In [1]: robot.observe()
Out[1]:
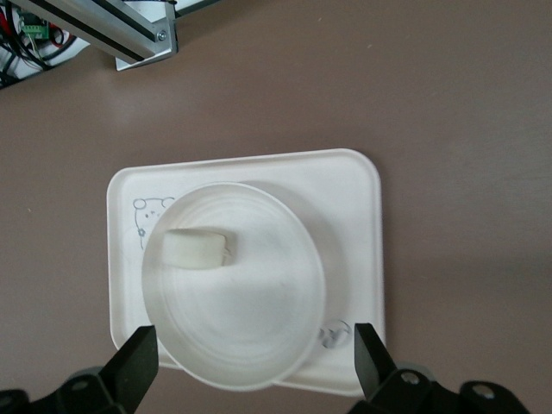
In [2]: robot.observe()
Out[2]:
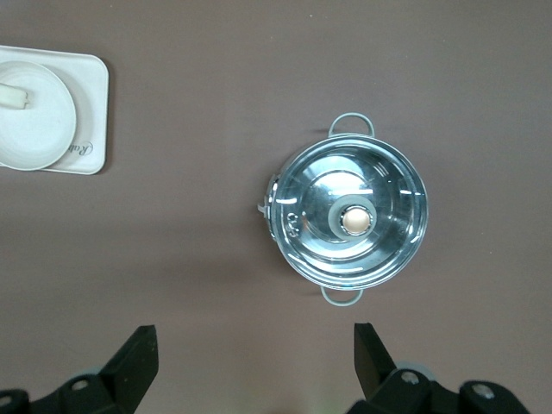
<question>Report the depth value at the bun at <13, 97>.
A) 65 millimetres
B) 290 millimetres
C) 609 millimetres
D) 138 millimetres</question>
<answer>C)</answer>
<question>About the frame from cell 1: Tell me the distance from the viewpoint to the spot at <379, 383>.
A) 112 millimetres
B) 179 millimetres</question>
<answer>A)</answer>
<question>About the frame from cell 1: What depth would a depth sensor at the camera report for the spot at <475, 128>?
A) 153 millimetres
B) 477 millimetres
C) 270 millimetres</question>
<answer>C)</answer>
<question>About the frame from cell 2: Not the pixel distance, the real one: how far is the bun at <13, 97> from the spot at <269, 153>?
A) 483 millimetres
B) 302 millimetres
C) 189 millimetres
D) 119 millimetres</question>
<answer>A)</answer>
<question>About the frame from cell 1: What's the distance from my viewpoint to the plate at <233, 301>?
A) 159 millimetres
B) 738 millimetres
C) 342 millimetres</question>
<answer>C)</answer>
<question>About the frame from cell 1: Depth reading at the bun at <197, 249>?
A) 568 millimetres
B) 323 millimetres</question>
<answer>B)</answer>
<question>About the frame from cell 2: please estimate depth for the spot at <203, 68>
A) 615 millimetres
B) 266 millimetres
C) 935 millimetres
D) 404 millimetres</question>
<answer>A)</answer>
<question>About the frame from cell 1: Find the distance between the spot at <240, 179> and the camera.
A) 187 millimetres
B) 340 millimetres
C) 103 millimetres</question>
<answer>B)</answer>
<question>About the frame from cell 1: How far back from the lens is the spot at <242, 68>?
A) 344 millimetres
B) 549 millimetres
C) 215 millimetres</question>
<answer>A)</answer>
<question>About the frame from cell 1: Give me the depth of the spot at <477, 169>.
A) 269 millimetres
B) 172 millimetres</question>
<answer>A)</answer>
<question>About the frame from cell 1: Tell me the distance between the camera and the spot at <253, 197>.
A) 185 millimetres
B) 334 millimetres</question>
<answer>B)</answer>
